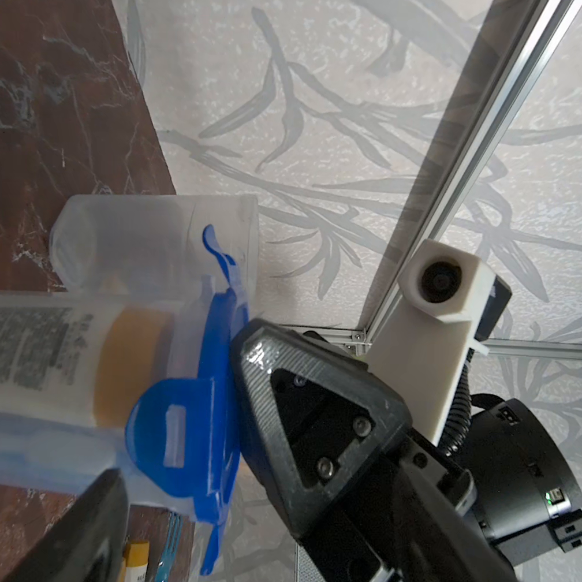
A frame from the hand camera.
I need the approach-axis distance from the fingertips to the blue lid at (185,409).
2.3cm

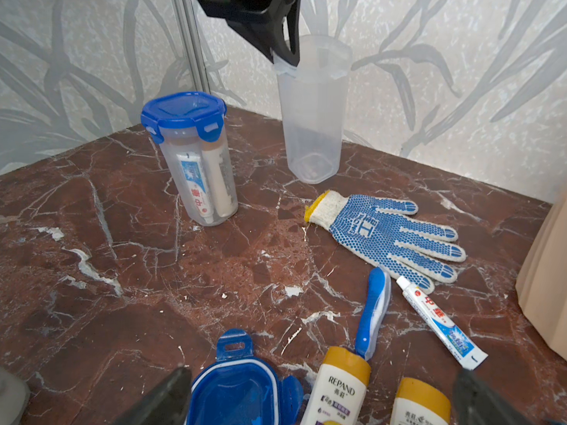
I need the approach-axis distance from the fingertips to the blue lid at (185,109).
25.3cm

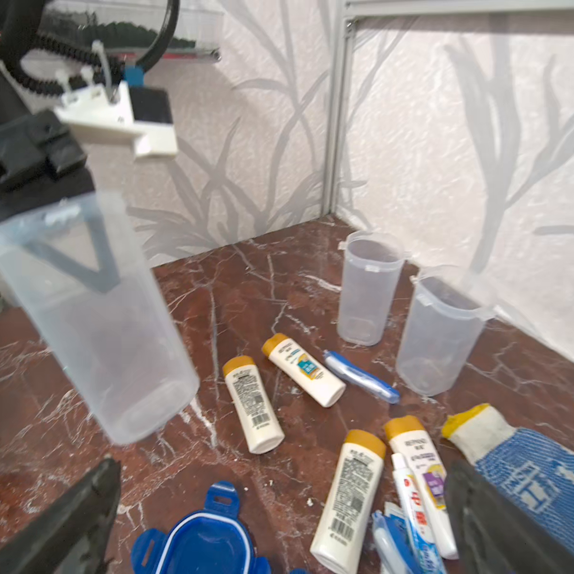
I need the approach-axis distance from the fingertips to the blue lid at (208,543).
10.2cm

